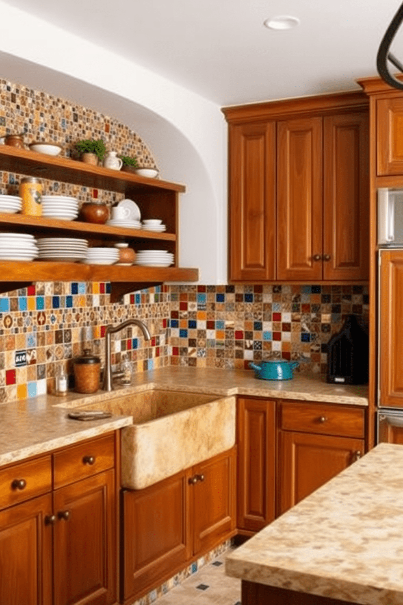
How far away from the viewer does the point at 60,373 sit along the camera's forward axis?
351cm

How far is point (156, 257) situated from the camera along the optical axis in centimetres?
384

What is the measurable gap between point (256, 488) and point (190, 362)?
982mm

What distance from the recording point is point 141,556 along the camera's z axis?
312cm

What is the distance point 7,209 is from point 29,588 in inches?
54.6

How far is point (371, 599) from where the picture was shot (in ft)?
4.29

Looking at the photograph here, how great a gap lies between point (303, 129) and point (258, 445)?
5.58 ft

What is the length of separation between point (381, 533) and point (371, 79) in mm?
2496

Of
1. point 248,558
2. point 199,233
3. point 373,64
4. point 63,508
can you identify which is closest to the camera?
point 248,558

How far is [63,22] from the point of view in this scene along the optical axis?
2.90m

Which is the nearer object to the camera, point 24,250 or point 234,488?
point 24,250

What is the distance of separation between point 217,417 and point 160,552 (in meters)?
0.71

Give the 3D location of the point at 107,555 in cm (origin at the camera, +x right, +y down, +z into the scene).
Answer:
(-37, 100, 295)

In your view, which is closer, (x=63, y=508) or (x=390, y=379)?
(x=63, y=508)

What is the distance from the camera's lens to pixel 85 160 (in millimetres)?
3406

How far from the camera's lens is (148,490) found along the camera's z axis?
315cm

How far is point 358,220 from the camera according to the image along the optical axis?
389cm

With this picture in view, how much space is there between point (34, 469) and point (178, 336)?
212 centimetres

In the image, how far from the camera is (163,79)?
3.70 m

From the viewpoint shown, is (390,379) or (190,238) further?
(190,238)

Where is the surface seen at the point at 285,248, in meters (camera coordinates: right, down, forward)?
(0.46, -0.30, 4.09)

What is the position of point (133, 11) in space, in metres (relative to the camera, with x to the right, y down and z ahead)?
(-0.26, -1.08, 2.78)

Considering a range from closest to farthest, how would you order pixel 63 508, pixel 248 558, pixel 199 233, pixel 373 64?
pixel 248 558
pixel 63 508
pixel 373 64
pixel 199 233
